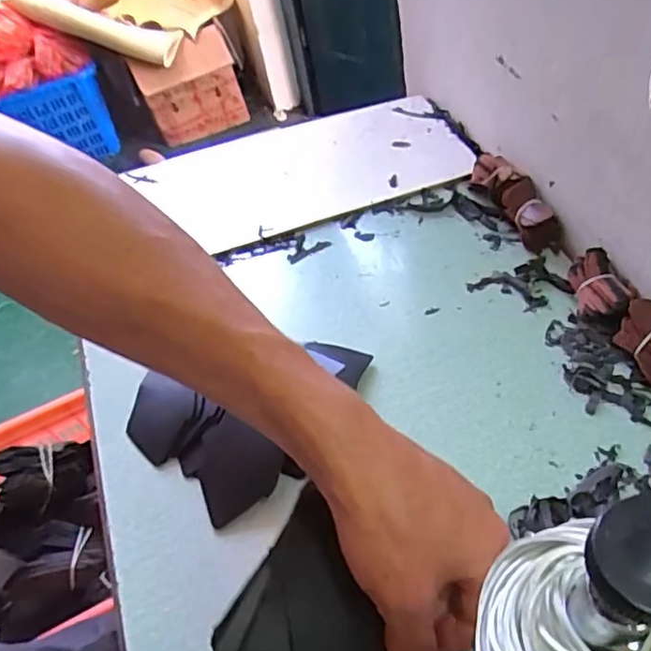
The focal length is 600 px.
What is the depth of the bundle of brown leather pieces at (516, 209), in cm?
74.5
